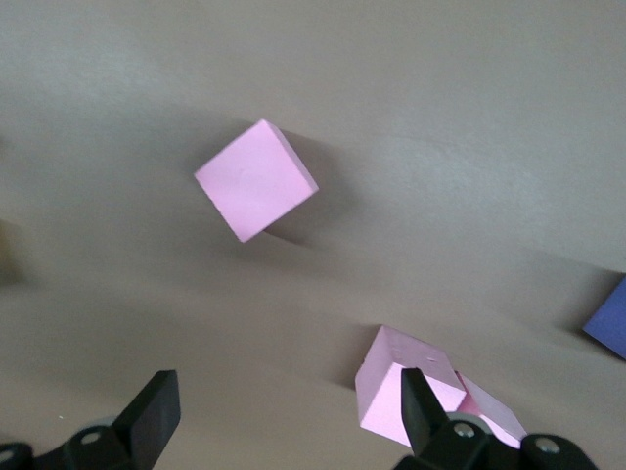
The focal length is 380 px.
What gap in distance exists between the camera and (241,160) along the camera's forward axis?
259 millimetres

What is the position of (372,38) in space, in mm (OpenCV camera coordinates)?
(45, -154, 293)

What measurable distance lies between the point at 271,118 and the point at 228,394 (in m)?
0.257

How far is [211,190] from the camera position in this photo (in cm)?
26.4

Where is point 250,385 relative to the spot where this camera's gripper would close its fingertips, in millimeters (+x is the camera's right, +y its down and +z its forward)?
(-50, 81, 194)

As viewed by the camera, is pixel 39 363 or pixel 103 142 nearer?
pixel 103 142

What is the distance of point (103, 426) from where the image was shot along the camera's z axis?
0.361 feet

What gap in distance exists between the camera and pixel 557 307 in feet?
1.050

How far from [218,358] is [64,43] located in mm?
303

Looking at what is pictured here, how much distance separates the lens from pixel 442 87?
0.295 m

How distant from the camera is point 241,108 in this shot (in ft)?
1.018

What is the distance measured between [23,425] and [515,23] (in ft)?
1.915

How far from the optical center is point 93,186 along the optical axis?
1.093 ft

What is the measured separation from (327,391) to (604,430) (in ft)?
0.823

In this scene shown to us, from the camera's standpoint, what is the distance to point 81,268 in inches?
13.74

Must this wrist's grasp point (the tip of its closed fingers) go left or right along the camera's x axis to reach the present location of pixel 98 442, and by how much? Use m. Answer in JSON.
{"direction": "left", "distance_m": 0.048}

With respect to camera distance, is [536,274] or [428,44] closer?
[428,44]

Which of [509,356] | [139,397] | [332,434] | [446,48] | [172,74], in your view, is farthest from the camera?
[332,434]

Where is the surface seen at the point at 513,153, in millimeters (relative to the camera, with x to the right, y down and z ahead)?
(158, -66, 300)

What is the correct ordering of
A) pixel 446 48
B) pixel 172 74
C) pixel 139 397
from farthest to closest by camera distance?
pixel 172 74 > pixel 446 48 > pixel 139 397

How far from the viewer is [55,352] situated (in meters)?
0.368

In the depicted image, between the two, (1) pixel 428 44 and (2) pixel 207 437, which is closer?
(1) pixel 428 44

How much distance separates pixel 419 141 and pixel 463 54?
0.072 meters

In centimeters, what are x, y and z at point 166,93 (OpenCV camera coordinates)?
(-12.3, -11.9, 31.3)

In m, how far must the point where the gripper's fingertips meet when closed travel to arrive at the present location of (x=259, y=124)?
0.164

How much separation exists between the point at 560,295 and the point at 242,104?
312 millimetres

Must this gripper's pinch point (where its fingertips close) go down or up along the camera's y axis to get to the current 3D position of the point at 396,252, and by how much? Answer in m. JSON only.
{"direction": "up", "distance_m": 0.046}
